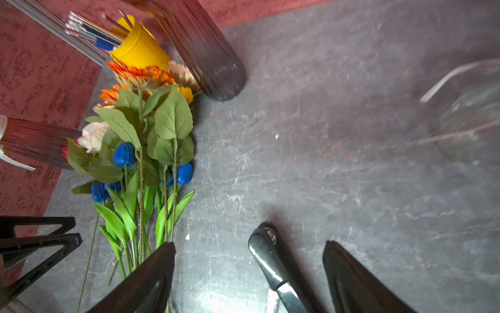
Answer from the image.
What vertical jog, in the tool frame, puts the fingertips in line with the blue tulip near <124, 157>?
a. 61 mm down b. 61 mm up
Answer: a
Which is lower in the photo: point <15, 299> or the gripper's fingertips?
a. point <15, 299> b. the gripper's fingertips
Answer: a
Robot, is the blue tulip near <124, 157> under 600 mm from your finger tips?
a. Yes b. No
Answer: a
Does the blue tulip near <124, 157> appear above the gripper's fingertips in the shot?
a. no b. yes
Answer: b
